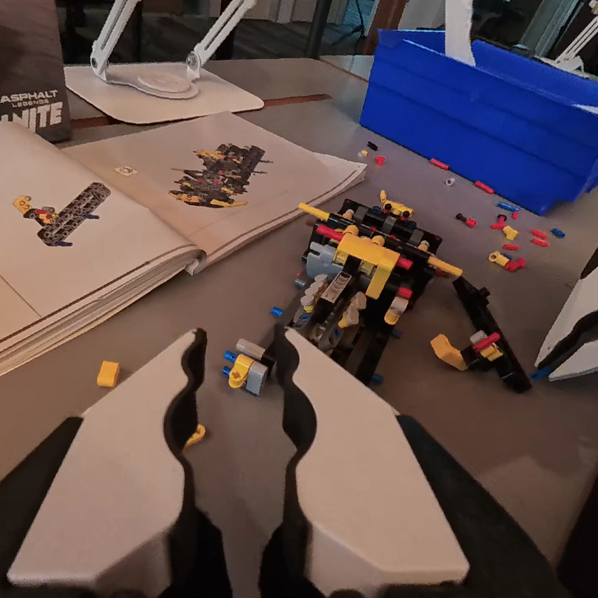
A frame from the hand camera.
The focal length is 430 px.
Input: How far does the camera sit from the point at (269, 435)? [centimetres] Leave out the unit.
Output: 21.0
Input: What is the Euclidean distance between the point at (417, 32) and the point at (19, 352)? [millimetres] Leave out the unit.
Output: 645
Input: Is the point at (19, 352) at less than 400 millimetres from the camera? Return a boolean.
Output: true
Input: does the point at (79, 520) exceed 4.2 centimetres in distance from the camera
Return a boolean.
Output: true
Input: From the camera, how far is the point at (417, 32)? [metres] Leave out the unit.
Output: 0.651
